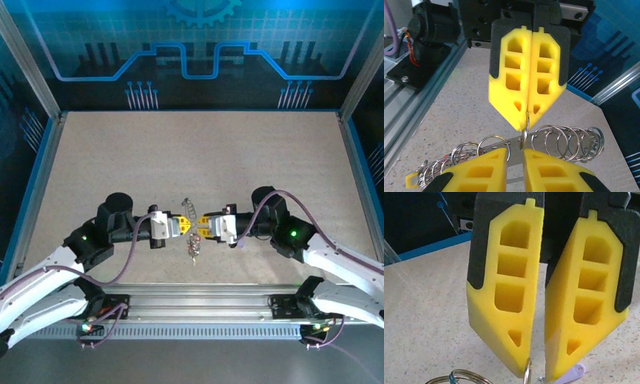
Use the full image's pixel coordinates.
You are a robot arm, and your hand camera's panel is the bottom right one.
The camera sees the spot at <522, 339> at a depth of 10.0 cm.
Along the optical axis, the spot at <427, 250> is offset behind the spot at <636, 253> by 72.6 cm.
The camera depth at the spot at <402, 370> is 47.8 cm.
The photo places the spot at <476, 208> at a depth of 10.6 cm.
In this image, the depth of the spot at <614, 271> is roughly 10.8 cm.
